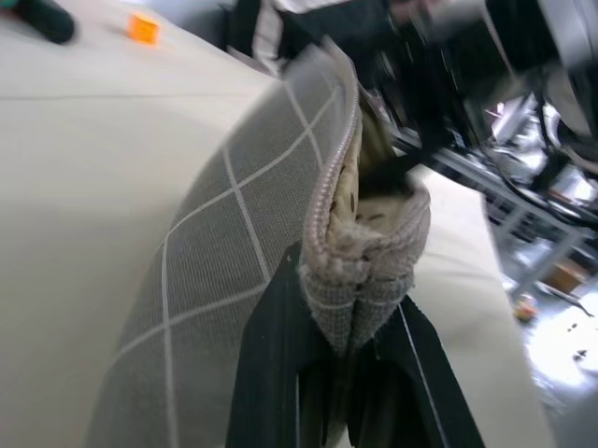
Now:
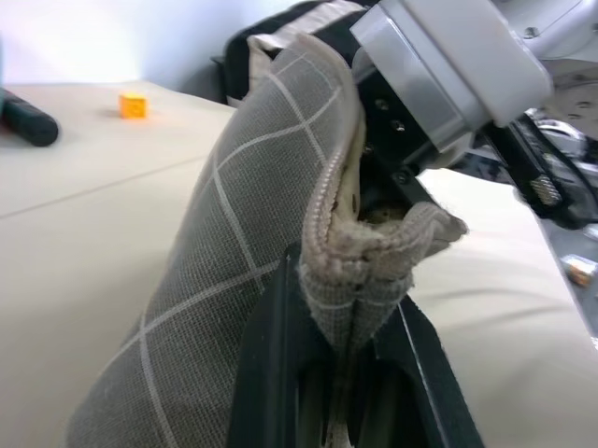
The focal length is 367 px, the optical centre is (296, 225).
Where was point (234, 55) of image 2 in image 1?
[243, 7]
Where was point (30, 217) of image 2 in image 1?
[58, 108]
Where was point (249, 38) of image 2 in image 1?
out of view
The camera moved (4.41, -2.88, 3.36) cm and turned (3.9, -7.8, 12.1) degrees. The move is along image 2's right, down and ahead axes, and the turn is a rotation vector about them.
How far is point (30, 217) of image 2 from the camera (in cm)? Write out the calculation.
Match in image 1: (58, 108)
Lens distortion: small
Without the rotation = (58, 108) rotated by (-3.9, 7.8, -12.1) degrees = (112, 185)
Shift in x = 112 - 30 = 82 px
Pixels from centre = 112 - 296 = -184 px
Depth = (focal length * move right - pixels from centre * move ahead) / shift = (367 * 4.41 - (-184) * 3.36) / 82 = (1618.47 - (-618.24)) / 82 = 2236.71 / 82 = 27.3 cm
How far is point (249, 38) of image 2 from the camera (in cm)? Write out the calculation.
Match in image 1: out of view, so can't triangulate
Depth by eye: about 83.2 cm
